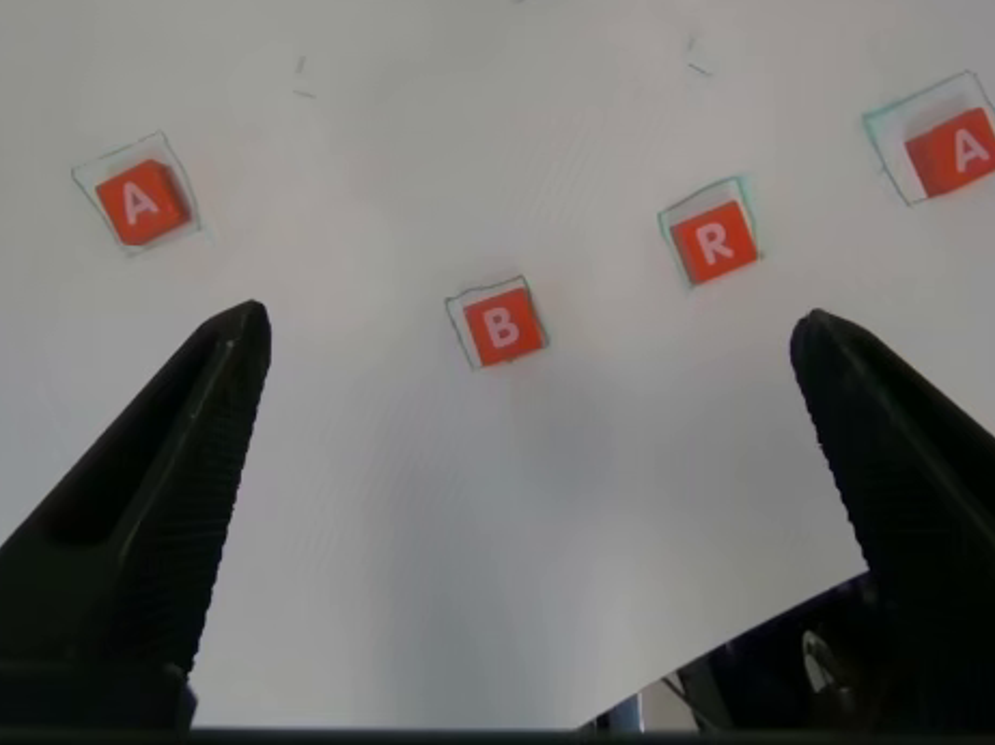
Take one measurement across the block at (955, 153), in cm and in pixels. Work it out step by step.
Real size ≈ 2.8 cm
Endpoints: (942, 124), (968, 181)
Apparent size = √((968 − 942)² + (181 − 124)²) = 63 px
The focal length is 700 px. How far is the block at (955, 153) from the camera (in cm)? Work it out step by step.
Depth = focal length × real size ÷ apparent size = 700 × 2.8 ÷ 63 = 31.1 cm
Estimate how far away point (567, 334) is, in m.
0.335
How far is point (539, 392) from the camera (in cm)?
33.7
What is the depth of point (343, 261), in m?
0.333
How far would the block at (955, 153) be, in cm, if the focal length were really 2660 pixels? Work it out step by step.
Depth = focal length × real size ÷ apparent size = 2660 × 2.8 ÷ 63 = 118.2 cm
